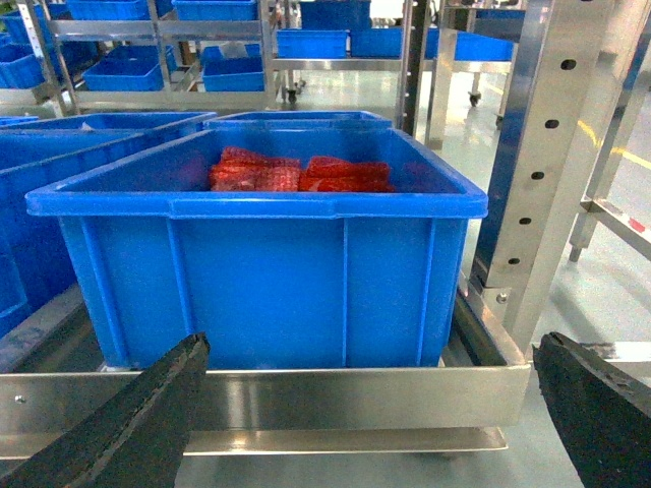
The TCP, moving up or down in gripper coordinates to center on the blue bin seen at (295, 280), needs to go 11.5 centimetres down.
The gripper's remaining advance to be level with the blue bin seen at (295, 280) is 19.9 centimetres.
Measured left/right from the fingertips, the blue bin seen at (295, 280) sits 4.2 centimetres left.
